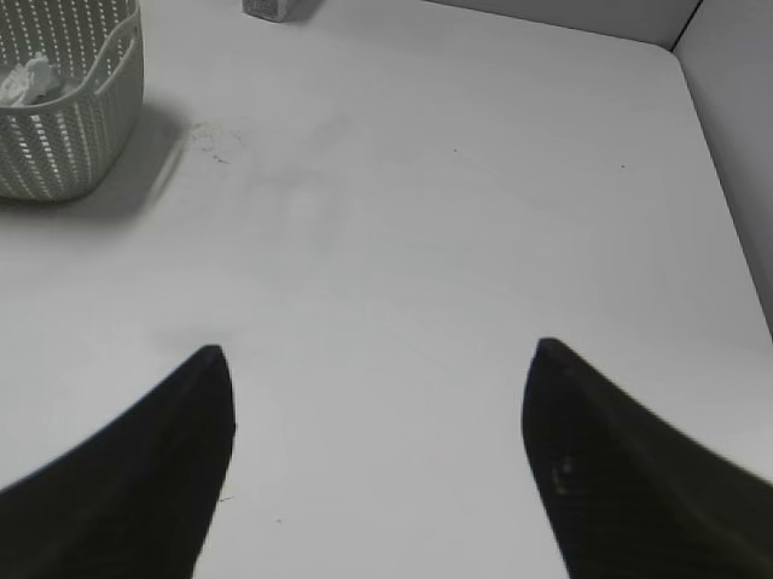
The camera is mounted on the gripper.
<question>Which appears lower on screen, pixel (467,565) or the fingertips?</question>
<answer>pixel (467,565)</answer>
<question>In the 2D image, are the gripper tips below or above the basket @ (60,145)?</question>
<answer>below</answer>
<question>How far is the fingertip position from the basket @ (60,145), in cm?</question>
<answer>30.8</answer>
